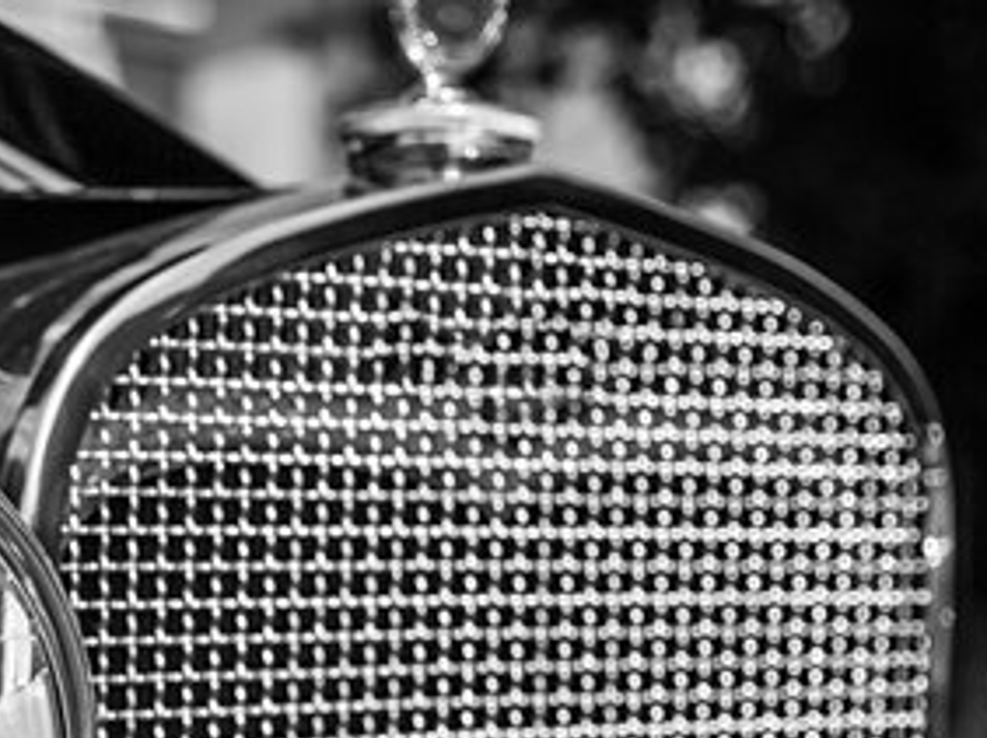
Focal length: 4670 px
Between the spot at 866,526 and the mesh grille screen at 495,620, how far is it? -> 0.20 meters
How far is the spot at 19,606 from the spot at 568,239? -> 0.39 meters
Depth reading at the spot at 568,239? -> 1.62 meters
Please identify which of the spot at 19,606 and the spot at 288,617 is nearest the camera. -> the spot at 19,606
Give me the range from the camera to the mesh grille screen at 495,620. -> 1.61 meters
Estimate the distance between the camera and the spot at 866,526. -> 1.74 meters
